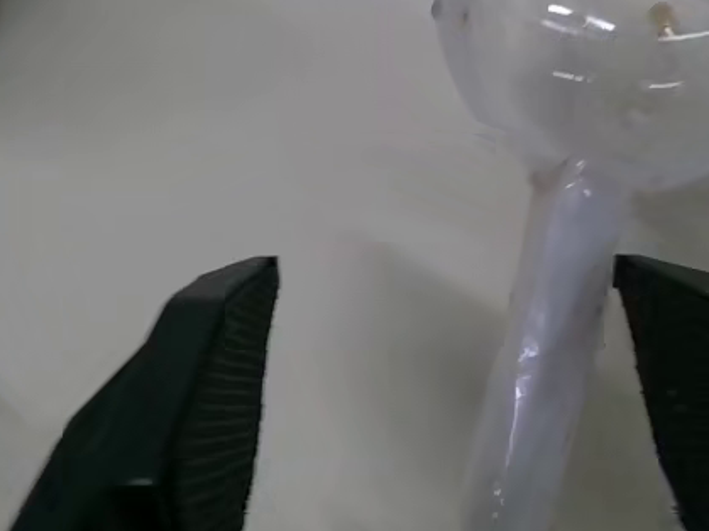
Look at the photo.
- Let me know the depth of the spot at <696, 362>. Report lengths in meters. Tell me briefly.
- I'd say 0.077m.
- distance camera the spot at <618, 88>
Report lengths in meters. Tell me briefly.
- Roughly 0.118m from the viewpoint.
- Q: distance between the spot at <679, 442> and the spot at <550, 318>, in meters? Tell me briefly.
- 0.024m or so.
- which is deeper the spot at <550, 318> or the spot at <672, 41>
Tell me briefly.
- The spot at <672, 41> is the more distant one.
